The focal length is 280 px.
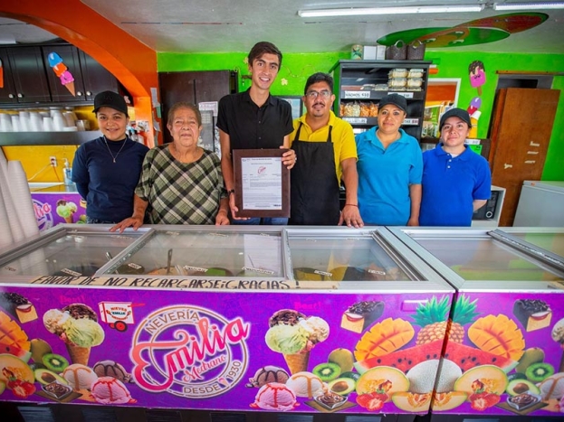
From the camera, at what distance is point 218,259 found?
1.20 meters

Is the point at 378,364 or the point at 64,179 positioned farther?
the point at 64,179

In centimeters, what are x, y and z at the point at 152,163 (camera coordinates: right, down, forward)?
(-76, -28, 163)

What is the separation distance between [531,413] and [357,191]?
128cm

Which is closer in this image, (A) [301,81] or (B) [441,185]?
(B) [441,185]

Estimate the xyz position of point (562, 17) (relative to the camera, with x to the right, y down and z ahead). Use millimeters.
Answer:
(3105, -2148, 3271)

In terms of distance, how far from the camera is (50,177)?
4585 millimetres

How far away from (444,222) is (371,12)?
2.41 meters

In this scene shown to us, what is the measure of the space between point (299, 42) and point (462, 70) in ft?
8.83

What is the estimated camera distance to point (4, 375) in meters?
0.97

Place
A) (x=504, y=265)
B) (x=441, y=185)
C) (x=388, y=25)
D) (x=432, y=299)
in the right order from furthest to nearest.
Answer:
1. (x=388, y=25)
2. (x=441, y=185)
3. (x=504, y=265)
4. (x=432, y=299)

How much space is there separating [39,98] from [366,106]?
467 cm

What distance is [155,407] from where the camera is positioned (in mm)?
990

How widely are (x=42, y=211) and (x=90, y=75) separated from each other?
1.97 m

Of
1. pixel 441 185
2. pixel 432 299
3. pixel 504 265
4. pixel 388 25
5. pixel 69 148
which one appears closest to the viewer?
pixel 432 299

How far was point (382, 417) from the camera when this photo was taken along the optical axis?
1039 mm

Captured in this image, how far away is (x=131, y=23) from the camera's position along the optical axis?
3.42 metres

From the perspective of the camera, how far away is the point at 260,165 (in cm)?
143

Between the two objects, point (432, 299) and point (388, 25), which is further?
point (388, 25)

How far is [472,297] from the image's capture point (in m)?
0.87

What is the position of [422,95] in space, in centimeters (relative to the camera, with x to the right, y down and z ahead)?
(198, -164, 410)

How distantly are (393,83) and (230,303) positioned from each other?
13.7 ft

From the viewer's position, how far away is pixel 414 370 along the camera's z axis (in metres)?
0.95
